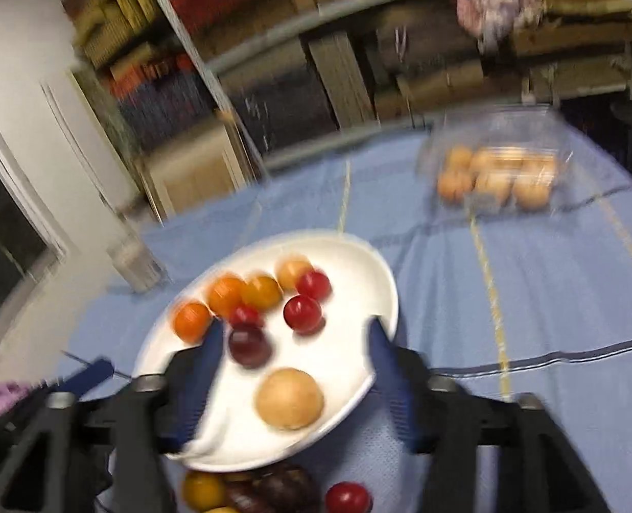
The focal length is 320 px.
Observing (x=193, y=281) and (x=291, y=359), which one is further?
(x=193, y=281)

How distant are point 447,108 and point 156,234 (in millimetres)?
1073

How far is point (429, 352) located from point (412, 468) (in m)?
0.087

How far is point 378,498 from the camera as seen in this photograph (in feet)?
0.487

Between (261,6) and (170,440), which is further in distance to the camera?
(261,6)

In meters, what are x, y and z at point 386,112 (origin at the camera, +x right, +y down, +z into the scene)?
(0.288, -0.570, 1.136)

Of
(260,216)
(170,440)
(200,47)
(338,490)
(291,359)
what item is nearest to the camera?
(170,440)

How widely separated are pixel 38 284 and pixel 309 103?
1447 mm

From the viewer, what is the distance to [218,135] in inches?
47.82

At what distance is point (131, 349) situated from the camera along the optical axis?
1.188ft

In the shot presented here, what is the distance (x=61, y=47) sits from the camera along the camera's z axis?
96.1 centimetres

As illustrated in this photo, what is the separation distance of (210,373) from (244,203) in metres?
0.490

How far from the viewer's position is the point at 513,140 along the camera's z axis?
0.856ft

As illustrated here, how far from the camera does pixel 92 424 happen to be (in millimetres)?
58

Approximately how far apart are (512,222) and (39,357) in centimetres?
153.5

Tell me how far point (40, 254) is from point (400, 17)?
1.836m

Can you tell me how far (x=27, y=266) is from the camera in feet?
3.166

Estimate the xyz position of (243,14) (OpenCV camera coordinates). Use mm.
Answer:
(-258, -921, 908)

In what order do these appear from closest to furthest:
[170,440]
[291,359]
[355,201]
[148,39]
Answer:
[170,440] → [291,359] → [355,201] → [148,39]

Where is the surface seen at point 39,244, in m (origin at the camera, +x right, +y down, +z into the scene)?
(-1.275, -0.043, 1.032)

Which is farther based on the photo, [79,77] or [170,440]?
[79,77]

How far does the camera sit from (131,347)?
36.6cm

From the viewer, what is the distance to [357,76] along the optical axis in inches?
42.66
